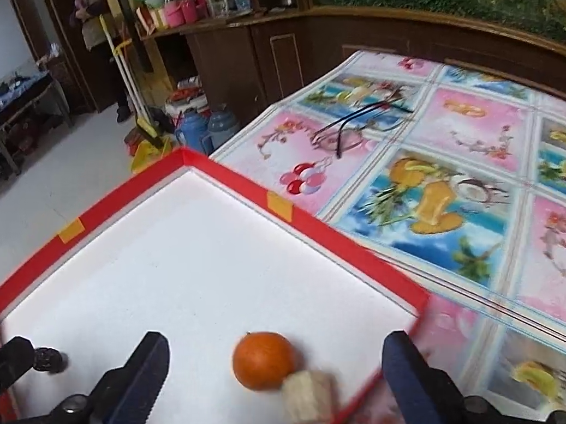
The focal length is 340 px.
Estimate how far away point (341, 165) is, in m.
0.31
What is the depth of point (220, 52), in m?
1.30
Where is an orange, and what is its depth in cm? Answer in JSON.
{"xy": [264, 358], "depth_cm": 15.9}
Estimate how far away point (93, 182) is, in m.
2.00
